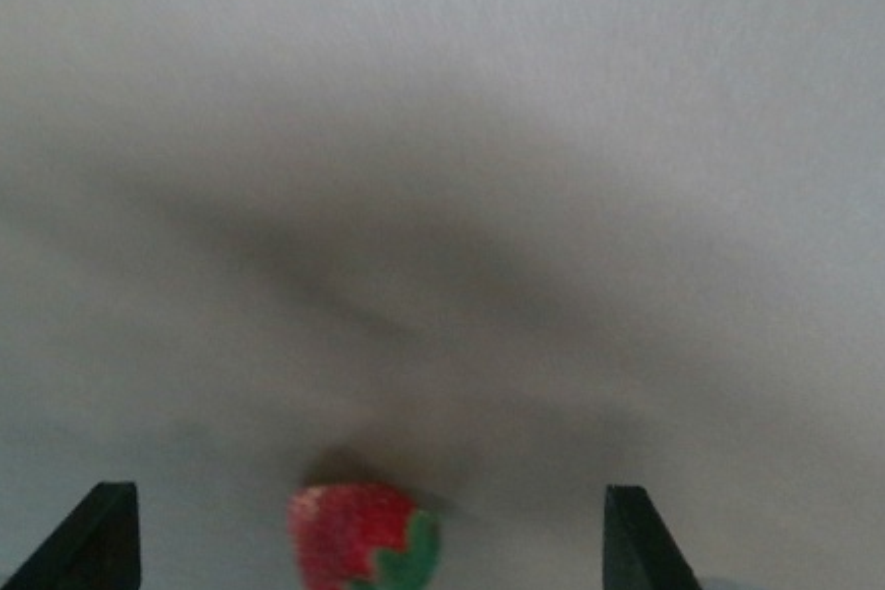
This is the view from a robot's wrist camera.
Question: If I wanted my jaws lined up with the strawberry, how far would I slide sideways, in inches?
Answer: Left 0.1 inches

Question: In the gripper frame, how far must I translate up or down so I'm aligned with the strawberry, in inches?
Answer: Down 0.5 inches

